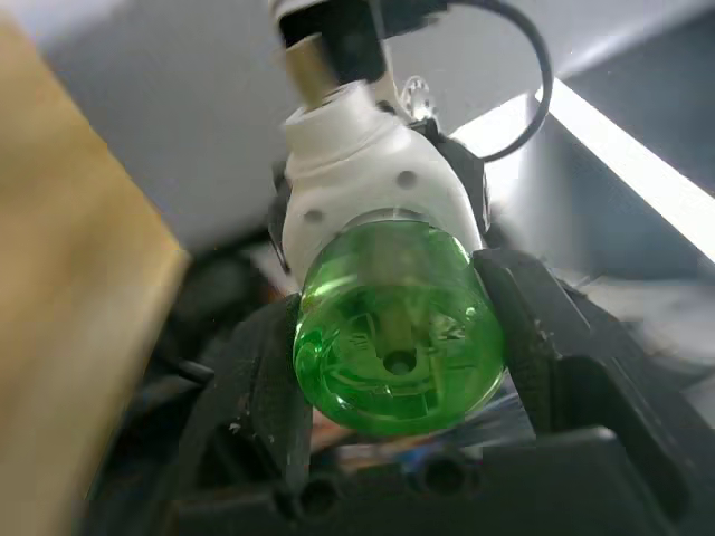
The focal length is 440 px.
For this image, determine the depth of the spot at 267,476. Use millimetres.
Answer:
Approximately 69 millimetres
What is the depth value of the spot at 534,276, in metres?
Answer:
Approximately 0.084 metres
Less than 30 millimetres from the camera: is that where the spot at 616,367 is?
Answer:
No
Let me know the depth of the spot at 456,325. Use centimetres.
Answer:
Approximately 8.1 centimetres
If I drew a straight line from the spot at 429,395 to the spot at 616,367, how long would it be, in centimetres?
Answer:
Approximately 3.4 centimetres
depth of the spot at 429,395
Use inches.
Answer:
Approximately 3.4 inches
